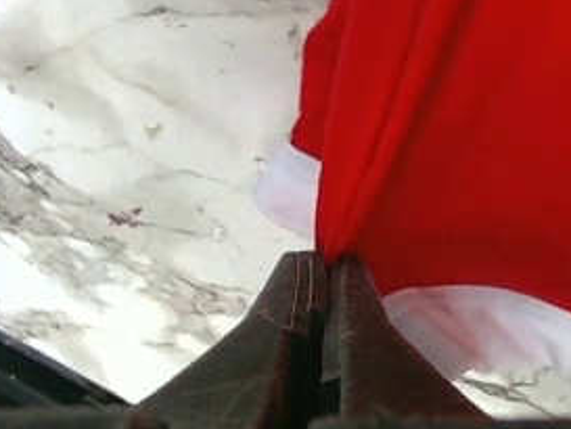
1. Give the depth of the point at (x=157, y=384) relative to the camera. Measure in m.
~0.282 m
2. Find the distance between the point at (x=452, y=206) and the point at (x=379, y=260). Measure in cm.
~2.3 cm
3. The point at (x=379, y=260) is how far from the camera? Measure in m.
~0.195 m
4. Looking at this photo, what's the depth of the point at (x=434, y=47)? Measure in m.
~0.163 m
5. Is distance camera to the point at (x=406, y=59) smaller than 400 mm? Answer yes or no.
Yes
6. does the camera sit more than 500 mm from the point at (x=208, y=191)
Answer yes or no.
No
